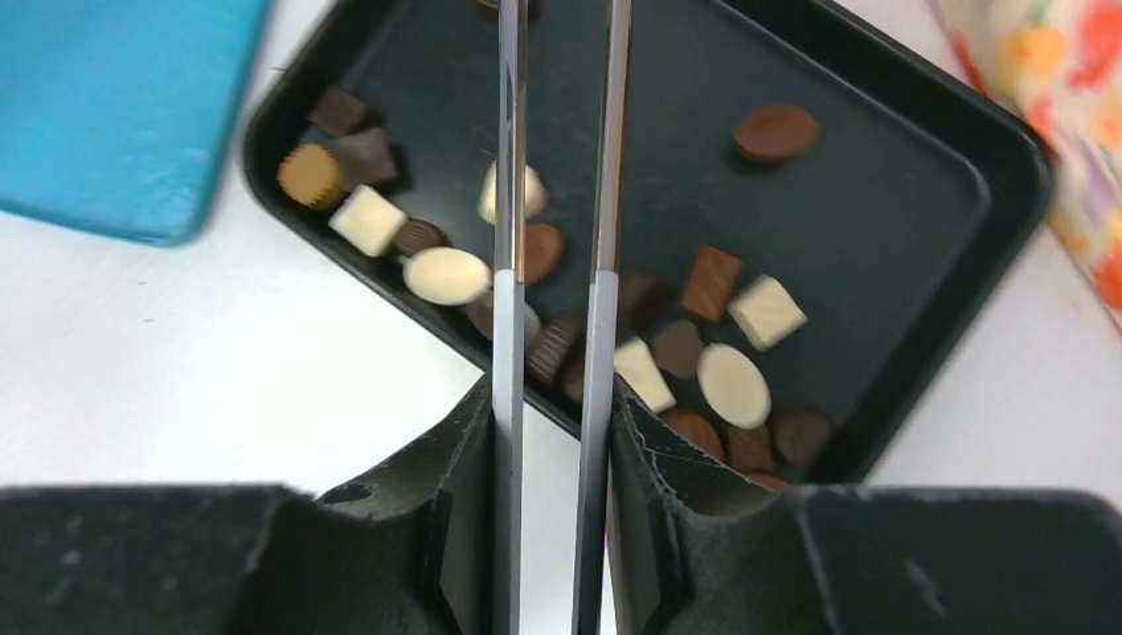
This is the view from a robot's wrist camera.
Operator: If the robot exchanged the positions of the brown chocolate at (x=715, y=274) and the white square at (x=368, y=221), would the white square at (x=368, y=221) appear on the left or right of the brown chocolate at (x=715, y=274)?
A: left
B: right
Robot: B
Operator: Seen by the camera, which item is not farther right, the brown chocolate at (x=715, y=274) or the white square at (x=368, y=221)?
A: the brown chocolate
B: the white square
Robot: B
